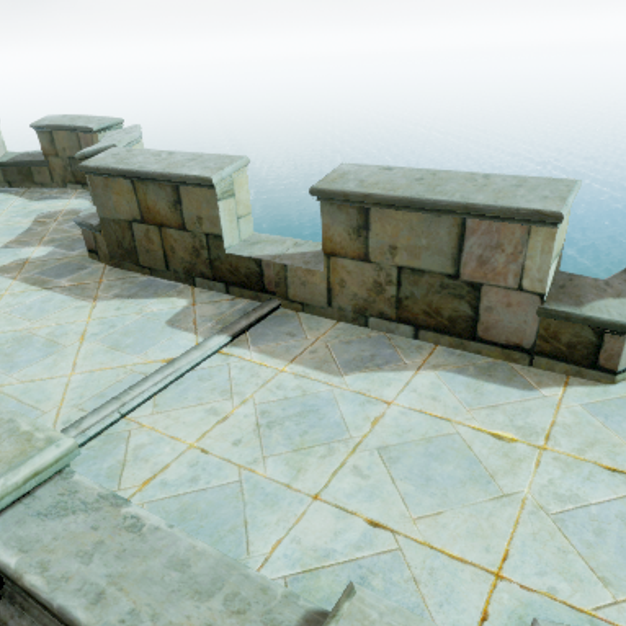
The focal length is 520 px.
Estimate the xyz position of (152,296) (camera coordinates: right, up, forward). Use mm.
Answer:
(-2039, 186, 6739)

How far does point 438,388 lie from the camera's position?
15.0ft

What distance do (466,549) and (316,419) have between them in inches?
63.6

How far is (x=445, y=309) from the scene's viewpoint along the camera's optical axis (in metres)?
5.04

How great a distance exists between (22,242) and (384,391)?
7.45 metres

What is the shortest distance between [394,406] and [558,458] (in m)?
1.30

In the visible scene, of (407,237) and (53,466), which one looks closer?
(53,466)

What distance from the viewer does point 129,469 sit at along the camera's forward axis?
3.87m

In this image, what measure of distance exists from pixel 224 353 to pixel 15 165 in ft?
34.7

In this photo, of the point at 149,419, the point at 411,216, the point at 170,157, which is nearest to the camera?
the point at 149,419

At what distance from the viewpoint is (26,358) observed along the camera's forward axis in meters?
5.48

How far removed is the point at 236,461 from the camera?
3878 mm

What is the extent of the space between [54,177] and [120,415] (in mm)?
10349

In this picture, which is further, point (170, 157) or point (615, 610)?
point (170, 157)

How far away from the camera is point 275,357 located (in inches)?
205

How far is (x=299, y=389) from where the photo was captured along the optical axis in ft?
15.3

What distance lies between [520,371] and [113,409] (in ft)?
11.9

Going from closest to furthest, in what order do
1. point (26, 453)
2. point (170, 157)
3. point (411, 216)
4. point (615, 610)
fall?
point (615, 610), point (26, 453), point (411, 216), point (170, 157)

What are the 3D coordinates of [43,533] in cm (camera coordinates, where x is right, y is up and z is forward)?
(-166, -137, 317)

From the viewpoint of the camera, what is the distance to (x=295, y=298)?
6.05m

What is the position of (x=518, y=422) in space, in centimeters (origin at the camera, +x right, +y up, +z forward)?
(164, -88, 409)

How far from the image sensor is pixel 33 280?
7.49 m

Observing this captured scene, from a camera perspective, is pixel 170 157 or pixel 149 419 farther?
pixel 170 157
